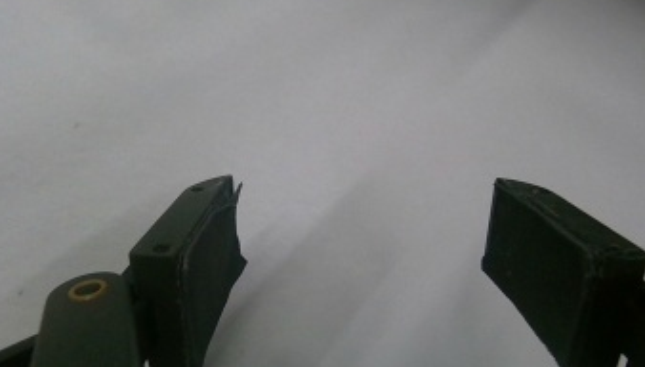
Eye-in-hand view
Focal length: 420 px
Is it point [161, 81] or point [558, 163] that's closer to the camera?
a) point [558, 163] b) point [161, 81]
b) point [161, 81]
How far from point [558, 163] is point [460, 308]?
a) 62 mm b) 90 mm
b) 90 mm
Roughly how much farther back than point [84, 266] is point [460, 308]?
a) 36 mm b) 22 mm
b) 22 mm
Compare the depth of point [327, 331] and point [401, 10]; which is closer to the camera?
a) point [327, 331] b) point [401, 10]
a) point [327, 331]
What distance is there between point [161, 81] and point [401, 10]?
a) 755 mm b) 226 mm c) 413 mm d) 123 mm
d) 123 mm
